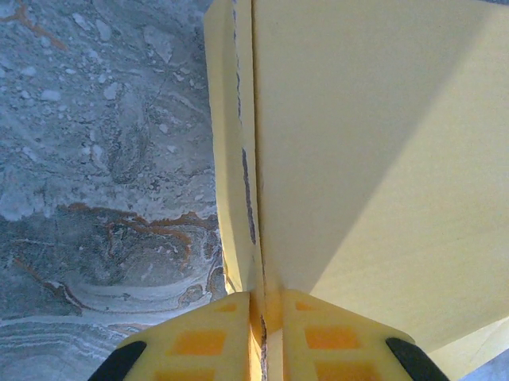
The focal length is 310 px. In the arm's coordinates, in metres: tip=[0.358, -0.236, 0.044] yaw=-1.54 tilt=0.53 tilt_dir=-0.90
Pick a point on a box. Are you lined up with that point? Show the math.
Box: pixel (374, 159)
Going straight down, the gripper lands at: (235, 278)
Gap right in the image ≈ 0.052 m
Gap up in the image ≈ 0.042 m
Image right, in the arm's axes = (cos(yaw), sin(yaw)) = (cos(-1.54), sin(-1.54)) = (0.031, -1.000)
Image up, in the arm's axes = (-sin(yaw), cos(yaw)) = (1.000, 0.031)
Move = gap right × image right + gap up × image up = 0.052 × (0.031, -1.000) + 0.042 × (1.000, 0.031) = (0.044, -0.051) m
Target = tip + move = (0.358, -0.236) + (0.044, -0.051) = (0.402, -0.287) m
Length of the move = √(0.044² + (-0.051)²) = 0.067 m
Lined up (within 0.02 m)? 0.067 ≥ 0.02, so no
